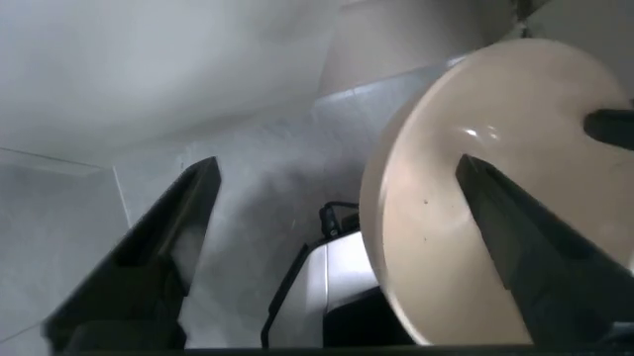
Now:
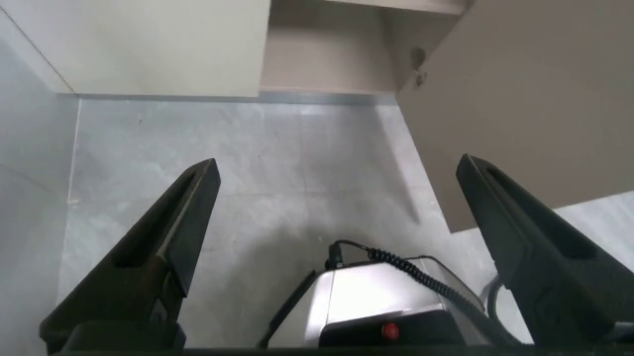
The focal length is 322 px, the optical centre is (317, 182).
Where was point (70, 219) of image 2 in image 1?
[123, 215]
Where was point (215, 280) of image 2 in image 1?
[283, 244]
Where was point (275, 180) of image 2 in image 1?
[319, 124]
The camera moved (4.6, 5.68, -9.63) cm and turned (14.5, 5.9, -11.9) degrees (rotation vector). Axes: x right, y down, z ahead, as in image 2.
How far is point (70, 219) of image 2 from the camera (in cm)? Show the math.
Same point in image 1: (123, 215)
Lens distortion: small
With the camera's turn undone = (123, 215) rotated by (-14.5, -5.9, 11.9) degrees = (52, 256)
Parallax in y = 256 − 219 = 37 px
Pixels from centre = 256 − 182 = 74 px
Depth = (focal length × move down − pixels from centre × move ahead) ÷ parallax = (322 × 5.68 − 74 × (-9.63)) ÷ 37 = (1828.96 − (-712.62)) ÷ 37 = 2541.58 ÷ 37 = 68.7 cm
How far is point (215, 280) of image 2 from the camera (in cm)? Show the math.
Same point in image 1: (283, 244)
Lens distortion: small
With the camera's turn undone = (283, 244) rotated by (-14.5, -5.9, 11.9) degrees = (222, 323)
Parallax in y = 323 − 280 = 43 px
Pixels from centre = 323 − 182 = 141 px
Depth = (focal length × move down − pixels from centre × move ahead) ÷ parallax = (322 × 5.68 − 141 × (-9.63)) ÷ 43 = (1828.96 − (-1357.83)) ÷ 43 = 3186.79 ÷ 43 = 74.1 cm
